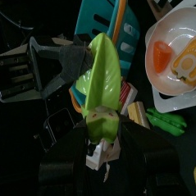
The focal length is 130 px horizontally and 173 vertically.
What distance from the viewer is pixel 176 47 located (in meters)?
0.29

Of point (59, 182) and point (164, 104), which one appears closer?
point (59, 182)

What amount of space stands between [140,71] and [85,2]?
265 mm

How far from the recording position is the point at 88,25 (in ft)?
1.61

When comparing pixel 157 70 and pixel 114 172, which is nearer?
pixel 157 70

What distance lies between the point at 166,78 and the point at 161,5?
0.17 metres

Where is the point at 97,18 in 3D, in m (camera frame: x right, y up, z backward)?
(-0.003, 0.227, -0.489)

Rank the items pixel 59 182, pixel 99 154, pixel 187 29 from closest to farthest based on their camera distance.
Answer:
pixel 59 182 < pixel 187 29 < pixel 99 154

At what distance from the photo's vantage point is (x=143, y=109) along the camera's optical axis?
0.38 metres

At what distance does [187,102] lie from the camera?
0.874 ft

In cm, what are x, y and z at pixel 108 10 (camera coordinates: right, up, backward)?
(3.9, 24.3, -47.5)

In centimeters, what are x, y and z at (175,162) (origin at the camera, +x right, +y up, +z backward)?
(4.4, -2.8, -7.1)

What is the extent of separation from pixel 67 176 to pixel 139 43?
1.331 ft

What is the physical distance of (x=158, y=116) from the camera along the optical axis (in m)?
0.33

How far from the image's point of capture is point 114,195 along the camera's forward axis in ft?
1.52

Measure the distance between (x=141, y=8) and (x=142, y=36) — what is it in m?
0.07

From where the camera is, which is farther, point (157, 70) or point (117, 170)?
point (117, 170)

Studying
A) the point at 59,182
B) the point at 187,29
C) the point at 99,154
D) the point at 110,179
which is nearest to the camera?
the point at 59,182

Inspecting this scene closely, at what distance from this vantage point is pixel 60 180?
0.228 ft

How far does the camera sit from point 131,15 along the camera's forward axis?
14.23 inches

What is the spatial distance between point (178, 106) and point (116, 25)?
19.9 cm

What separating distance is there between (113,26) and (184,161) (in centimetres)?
28.9

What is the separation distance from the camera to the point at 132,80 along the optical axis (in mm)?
426
